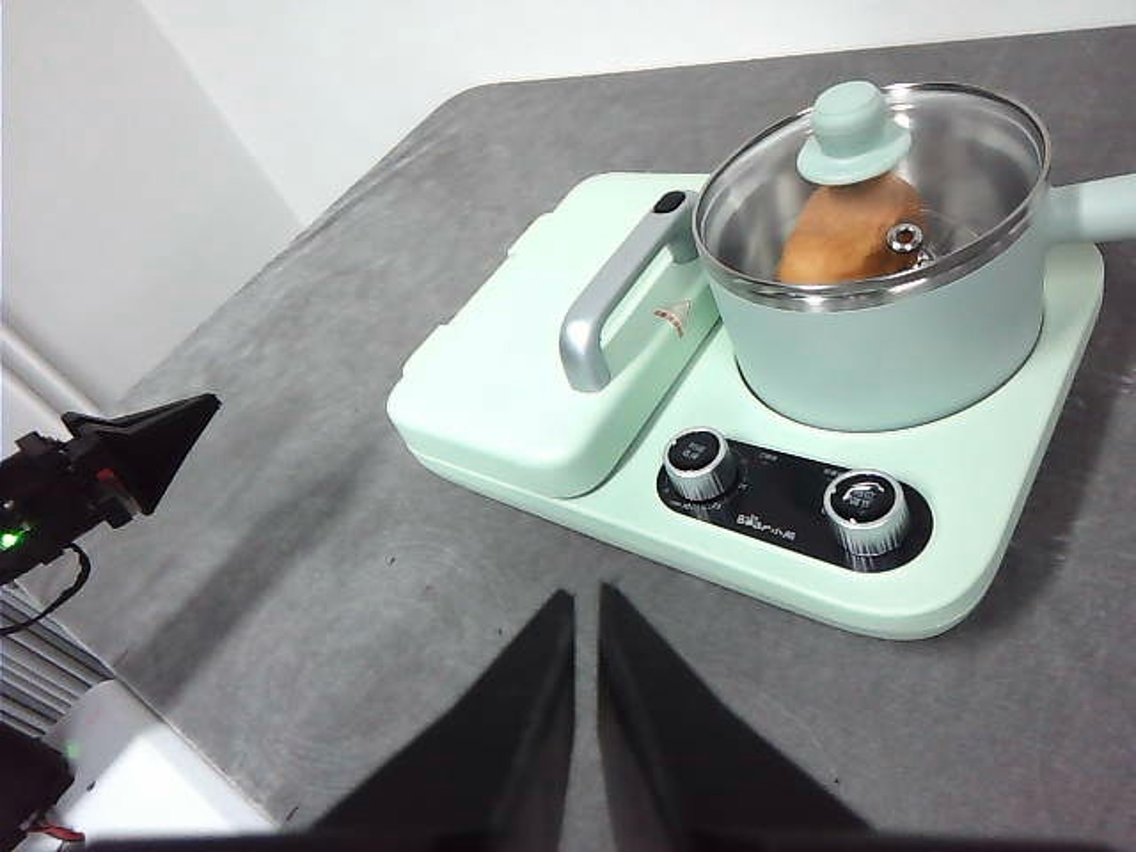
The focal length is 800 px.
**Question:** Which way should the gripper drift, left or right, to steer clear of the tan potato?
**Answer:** Left.

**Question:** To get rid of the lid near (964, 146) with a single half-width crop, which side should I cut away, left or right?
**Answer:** Right.

